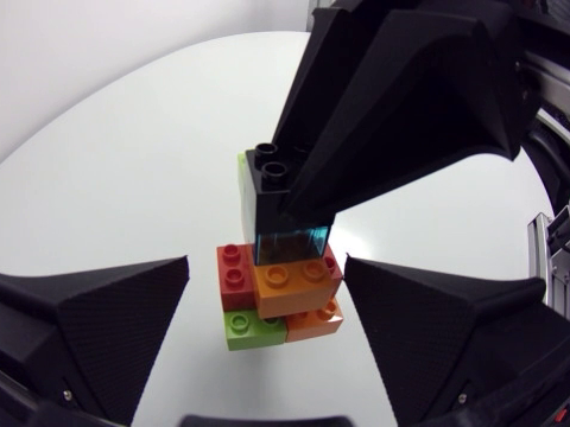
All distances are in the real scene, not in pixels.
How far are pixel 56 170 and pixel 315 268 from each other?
0.42 meters

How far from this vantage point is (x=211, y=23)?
2.074 feet

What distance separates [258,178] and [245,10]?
2.981 feet

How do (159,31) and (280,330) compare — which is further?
(159,31)

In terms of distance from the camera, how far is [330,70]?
3.80 inches

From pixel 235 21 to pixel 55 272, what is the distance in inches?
33.71

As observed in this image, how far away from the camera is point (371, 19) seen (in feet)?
0.28

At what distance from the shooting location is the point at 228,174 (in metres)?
0.32

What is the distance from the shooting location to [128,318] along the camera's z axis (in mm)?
63

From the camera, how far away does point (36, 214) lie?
0.25 m

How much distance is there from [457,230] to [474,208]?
0.07 meters

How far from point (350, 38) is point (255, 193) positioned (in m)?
0.07

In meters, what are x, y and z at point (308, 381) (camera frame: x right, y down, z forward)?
(0.022, 0.143, 0.197)

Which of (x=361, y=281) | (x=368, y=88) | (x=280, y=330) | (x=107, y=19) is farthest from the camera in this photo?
(x=107, y=19)

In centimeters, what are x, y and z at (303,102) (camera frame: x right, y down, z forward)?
(0.8, -4.5, 10.3)

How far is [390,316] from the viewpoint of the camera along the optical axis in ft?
0.26

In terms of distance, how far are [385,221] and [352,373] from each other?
174 mm

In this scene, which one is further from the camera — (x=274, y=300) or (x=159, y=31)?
(x=159, y=31)

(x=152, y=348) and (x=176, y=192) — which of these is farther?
(x=176, y=192)

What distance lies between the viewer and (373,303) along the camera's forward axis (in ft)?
0.30

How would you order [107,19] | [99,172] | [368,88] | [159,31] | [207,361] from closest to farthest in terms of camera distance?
[368,88]
[207,361]
[99,172]
[107,19]
[159,31]

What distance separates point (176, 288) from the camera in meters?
0.10

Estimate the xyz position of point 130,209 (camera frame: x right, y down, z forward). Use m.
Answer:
(-0.181, -0.002, 0.279)
